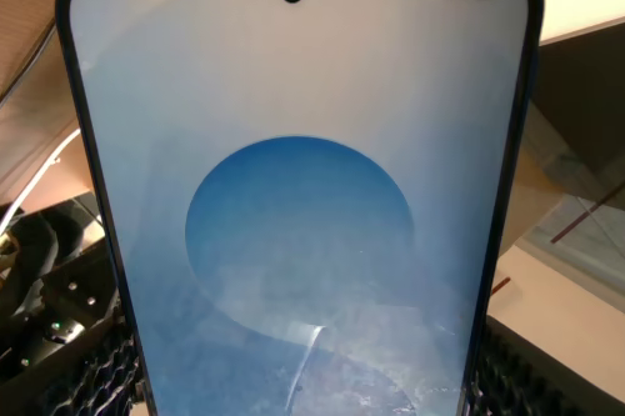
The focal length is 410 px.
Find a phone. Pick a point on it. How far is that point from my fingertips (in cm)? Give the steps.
Where the fingertips would meet: at (301, 335), depth ≈ 9.5 cm
Phone: at (300, 95), depth ≈ 6.9 cm
Forward = object depth − fingertip depth = 6.9 − 9.5 = -2.6 cm
Right of the fingertips ≈ 0.0 cm
Down from the fingertips ≈ -5.0 cm
Straight-line distance = √(forward² + right² + down²) = √((-2.6)² + 0.0² + (-5.0)²) = 5.6 cm
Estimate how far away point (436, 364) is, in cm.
9.0
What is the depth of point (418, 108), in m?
0.069
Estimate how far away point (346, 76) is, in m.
0.068
